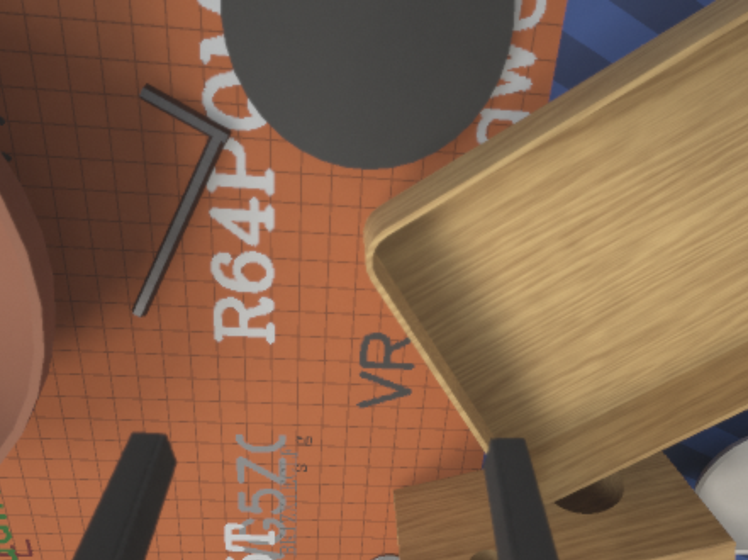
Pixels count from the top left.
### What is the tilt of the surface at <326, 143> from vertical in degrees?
Roughly 90°

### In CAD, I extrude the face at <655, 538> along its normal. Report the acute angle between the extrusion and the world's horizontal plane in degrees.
Roughly 0°

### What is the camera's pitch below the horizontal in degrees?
Roughly 69°

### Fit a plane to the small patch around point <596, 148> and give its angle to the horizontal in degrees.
Roughly 0°

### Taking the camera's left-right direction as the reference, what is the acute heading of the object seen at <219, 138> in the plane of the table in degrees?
Roughly 60°

